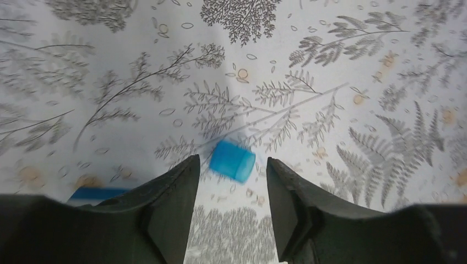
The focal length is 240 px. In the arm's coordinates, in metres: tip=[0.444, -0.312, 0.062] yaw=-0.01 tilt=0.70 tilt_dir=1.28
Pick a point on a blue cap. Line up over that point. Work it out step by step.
Blue cap: at (232, 159)
Going straight down, the gripper lands at: (221, 150)
Offset right in the image ≈ 0.008 m
Offset up in the image ≈ -0.008 m
Image right, in the arm's axes = (cos(yaw), sin(yaw)) = (cos(-0.01), sin(-0.01)) = (1.000, -0.010)
Image up, in the arm's axes = (-sin(yaw), cos(yaw)) = (0.010, 1.000)
Move = offset right * image right + offset up * image up = 0.008 * (1.000, -0.010) + (-0.008) * (0.010, 1.000) = (0.008, -0.008) m
Goal = tip + move = (0.444, -0.312) + (0.008, -0.008) = (0.452, -0.320) m
Distance to move = sqrt(0.008^2 + (-0.008)^2) = 0.011 m
Lined up before moving (within 0.02 m)? 0.011 < 0.02, so yes
